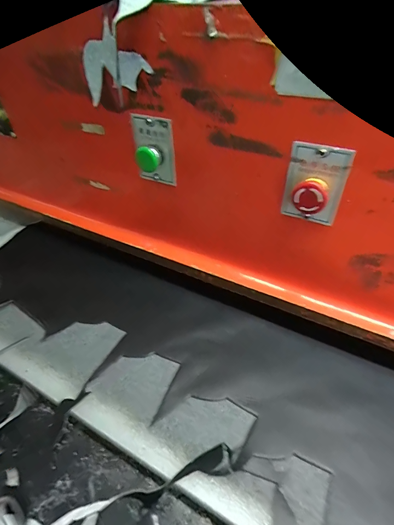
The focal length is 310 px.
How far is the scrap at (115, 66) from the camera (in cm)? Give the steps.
Edge pixels: (88, 40), (135, 92)
Actual size ~ 8.1 cm
Size in pixels = sqrt((135 - 88)**2 + (92 - 40)**2) = 70 px
Distance from the camera = focal length * actual size / size in pixels = 310 * 8.1 / 70 = 35.9 cm
